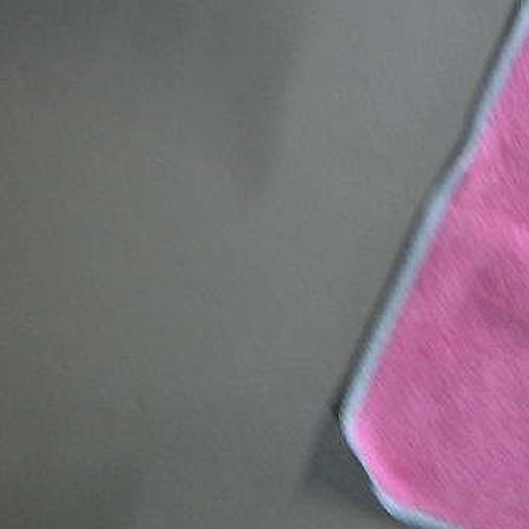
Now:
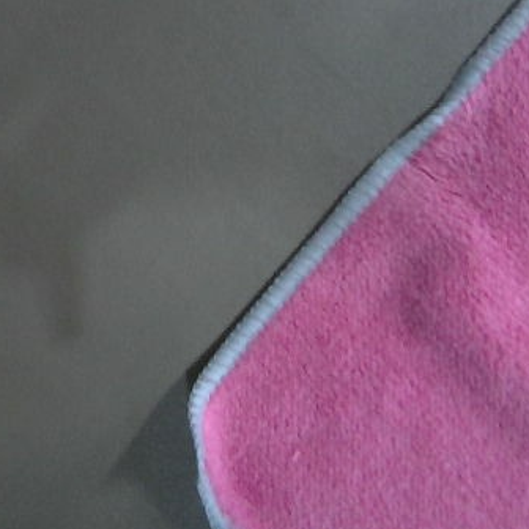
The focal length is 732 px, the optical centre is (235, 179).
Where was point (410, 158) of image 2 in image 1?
[451, 199]
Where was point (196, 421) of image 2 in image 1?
[351, 440]
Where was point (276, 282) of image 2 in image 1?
[376, 326]
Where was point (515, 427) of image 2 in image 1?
out of view
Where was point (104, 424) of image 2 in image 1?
[288, 462]
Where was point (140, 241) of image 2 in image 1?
[271, 327]
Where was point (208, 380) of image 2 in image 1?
[350, 409]
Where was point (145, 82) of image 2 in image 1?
[235, 211]
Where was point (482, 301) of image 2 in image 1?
out of view
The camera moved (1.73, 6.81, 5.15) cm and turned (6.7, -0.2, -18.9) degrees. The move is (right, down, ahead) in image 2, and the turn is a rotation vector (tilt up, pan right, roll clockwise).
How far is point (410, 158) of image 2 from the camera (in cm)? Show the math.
In image 1: (451, 199)
Lens distortion: small
With the camera's turn undone = (451, 199) rotated by (-6.7, 0.2, 18.9) degrees = (425, 355)
Shift in y = 355 − 158 = 197 px
Pixels from centre = 355 − 179 = 176 px
Depth = (focal length × move down − pixels from centre × move ahead) / shift = (732 × 6.81 − 176 × 5.15) / 197 = (4984.92 − 906.4) / 197 = 4078.52 / 197 = 20.7 cm
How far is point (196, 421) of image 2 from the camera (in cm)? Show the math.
In image 1: (351, 440)
Lens distortion: small
With the camera's turn undone = (351, 440) rotated by (-6.7, 0.2, 18.9) degrees = (250, 566)
Shift in y = 566 − 421 = 145 px
Pixels from centre = 566 − 179 = 387 px
Depth = (focal length × move down − pixels from centre × move ahead) / shift = (732 × 6.81 − 387 × 5.15) / 145 = (4984.92 − 1993.05) / 145 = 2991.87 / 145 = 20.6 cm
